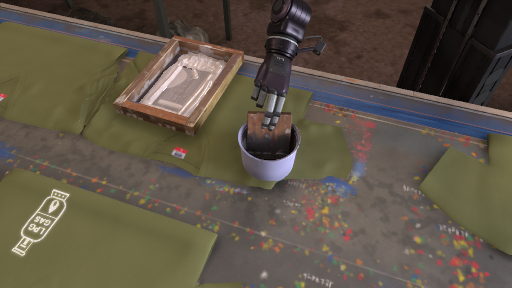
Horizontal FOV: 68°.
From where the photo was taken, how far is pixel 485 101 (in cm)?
113.3

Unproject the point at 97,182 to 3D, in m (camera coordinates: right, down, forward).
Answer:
(-0.341, 0.083, 0.810)

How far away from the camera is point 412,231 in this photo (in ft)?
2.396

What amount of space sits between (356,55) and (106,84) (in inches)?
72.54

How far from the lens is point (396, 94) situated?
104.0cm

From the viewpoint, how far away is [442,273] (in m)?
0.677

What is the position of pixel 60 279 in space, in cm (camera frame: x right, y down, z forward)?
(-34.7, 24.1, 66.8)

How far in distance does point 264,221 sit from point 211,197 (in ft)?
0.403

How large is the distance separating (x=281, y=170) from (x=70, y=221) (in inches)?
16.95

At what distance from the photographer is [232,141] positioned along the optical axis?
2.854ft

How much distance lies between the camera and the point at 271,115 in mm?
694

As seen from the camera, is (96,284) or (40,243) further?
(40,243)

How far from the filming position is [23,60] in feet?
3.510

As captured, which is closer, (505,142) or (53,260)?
(53,260)

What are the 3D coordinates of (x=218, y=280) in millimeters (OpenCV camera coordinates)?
(-67, 244, 673)

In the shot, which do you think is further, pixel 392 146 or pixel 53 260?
pixel 392 146

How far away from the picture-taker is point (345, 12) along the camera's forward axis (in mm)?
2781

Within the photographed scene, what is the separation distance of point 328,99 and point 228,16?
1.655 m

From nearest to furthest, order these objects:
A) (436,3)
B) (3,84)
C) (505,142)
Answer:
(505,142) → (3,84) → (436,3)

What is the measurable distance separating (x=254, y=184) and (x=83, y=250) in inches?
13.80

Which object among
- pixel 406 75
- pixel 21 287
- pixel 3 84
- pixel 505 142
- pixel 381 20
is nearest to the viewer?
pixel 21 287

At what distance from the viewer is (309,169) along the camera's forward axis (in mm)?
822

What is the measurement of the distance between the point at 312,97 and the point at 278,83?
0.978 ft
